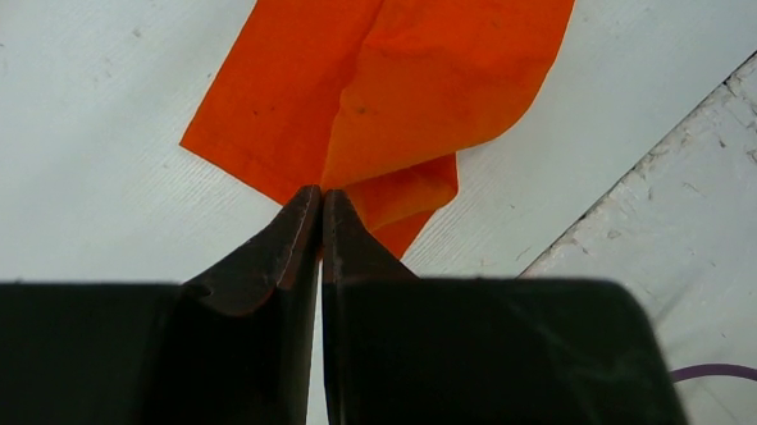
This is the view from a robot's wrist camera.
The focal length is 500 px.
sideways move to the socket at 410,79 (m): Not found
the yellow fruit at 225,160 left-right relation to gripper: Yellow fruit not visible
lateral gap from the gripper to the orange cloth at 450,18 (m): right by 0.083
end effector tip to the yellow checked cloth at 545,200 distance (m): Can't see any yellow checked cloth
